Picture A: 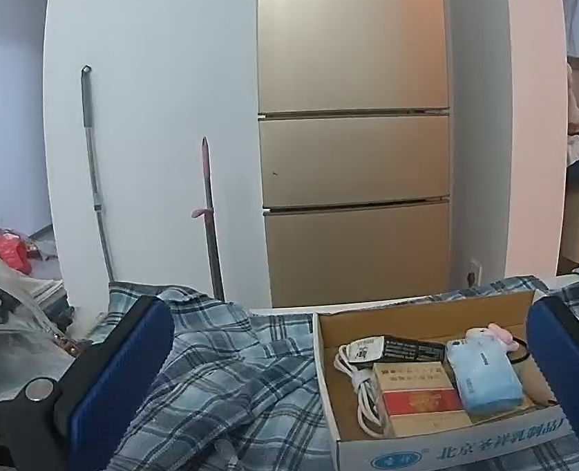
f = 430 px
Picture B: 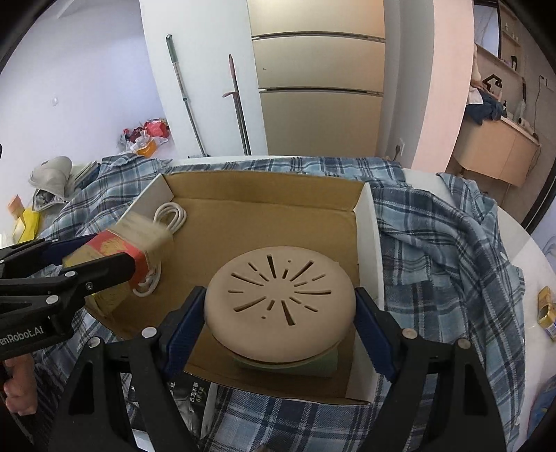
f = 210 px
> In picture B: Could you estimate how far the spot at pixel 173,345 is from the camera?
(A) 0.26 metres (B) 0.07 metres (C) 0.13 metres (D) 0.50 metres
B
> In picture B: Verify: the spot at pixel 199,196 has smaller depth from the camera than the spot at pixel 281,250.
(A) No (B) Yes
A
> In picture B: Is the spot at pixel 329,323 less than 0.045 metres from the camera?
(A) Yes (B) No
B
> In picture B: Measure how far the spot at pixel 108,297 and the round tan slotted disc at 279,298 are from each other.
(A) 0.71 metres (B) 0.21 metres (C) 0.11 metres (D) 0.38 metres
C
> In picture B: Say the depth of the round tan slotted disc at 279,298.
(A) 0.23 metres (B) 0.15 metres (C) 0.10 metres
C
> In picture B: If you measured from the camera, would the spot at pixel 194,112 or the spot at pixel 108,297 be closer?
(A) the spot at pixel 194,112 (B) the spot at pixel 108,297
B
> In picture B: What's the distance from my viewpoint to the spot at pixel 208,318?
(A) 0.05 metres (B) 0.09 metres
B
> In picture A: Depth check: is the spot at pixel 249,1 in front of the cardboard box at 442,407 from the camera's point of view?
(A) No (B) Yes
A
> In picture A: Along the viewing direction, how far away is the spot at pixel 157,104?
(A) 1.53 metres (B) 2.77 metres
A
